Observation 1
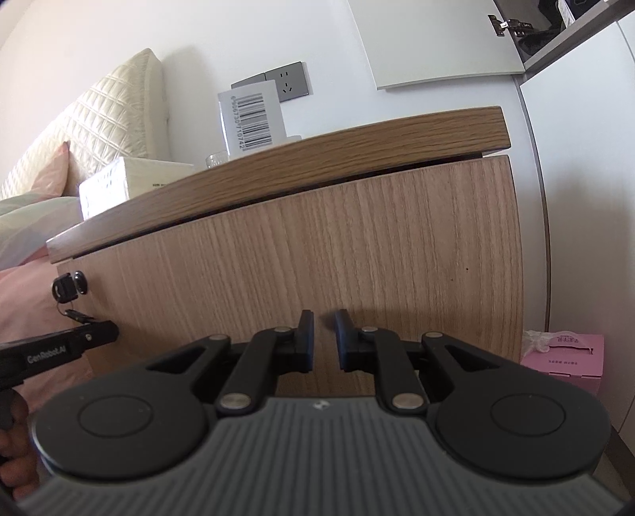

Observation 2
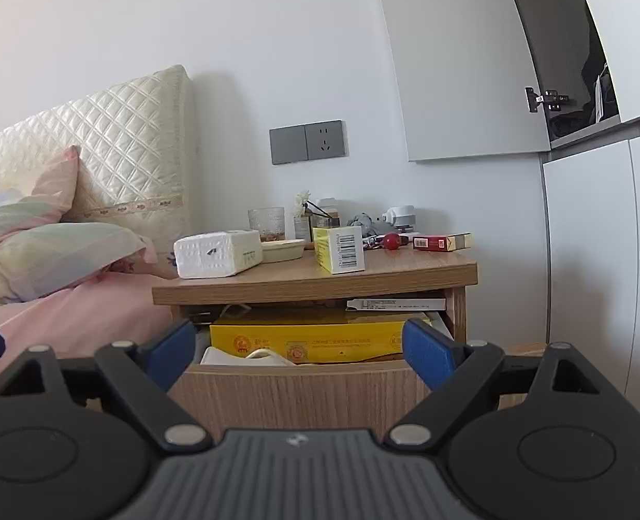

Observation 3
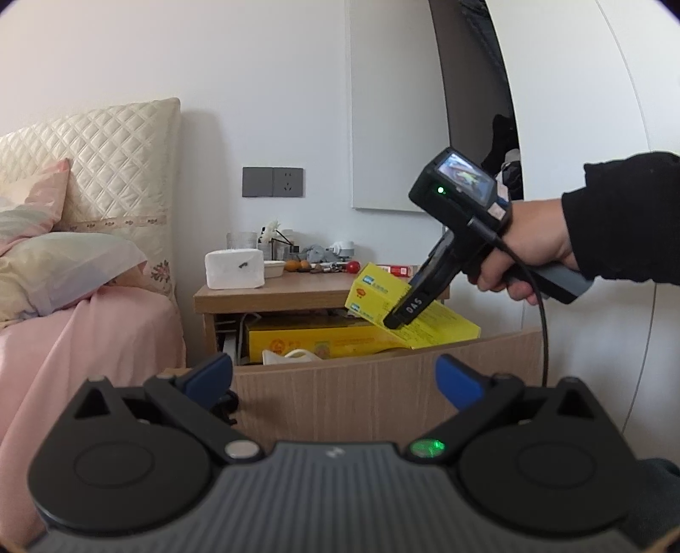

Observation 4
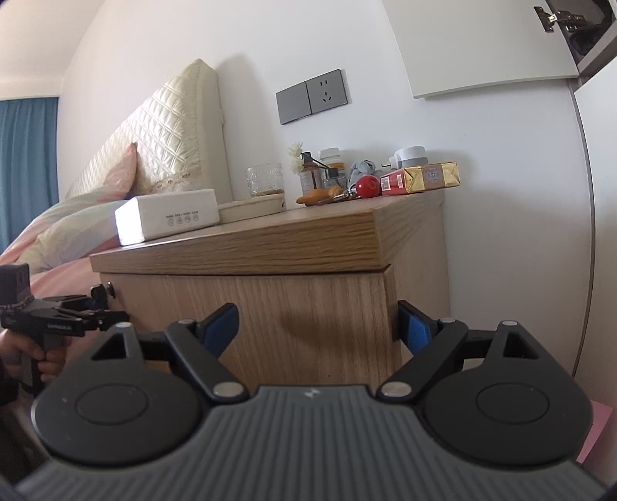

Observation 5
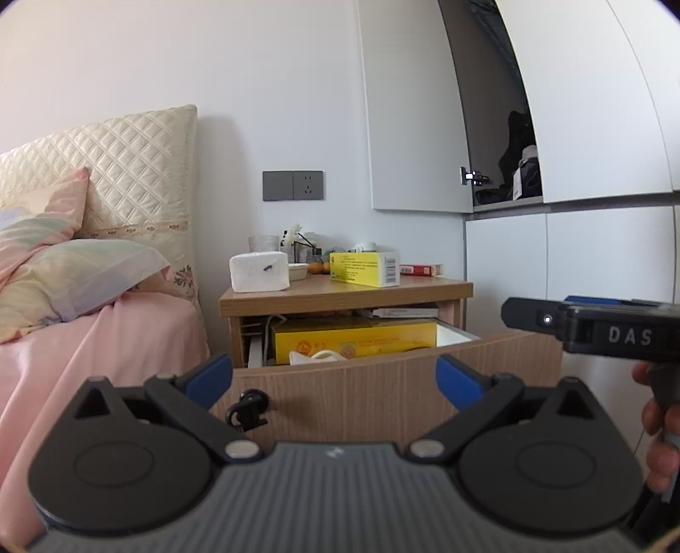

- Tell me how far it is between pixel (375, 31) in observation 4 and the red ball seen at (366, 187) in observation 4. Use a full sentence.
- Pixel (375, 31) in observation 4 and the red ball seen at (366, 187) in observation 4 sit about 15.9 inches from each other.
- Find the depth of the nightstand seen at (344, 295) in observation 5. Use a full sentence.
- The nightstand seen at (344, 295) in observation 5 sits 17.5 inches from the camera.
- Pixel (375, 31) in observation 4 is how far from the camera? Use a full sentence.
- The distance from the camera to pixel (375, 31) in observation 4 is 19.0 inches.
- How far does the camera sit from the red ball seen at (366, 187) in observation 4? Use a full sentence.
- The red ball seen at (366, 187) in observation 4 sits 13.9 inches from the camera.
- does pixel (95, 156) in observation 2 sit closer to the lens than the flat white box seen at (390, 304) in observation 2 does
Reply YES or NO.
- NO.
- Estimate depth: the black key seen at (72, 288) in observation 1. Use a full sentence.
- The camera sees the black key seen at (72, 288) in observation 1 at a depth of 7.7 inches.
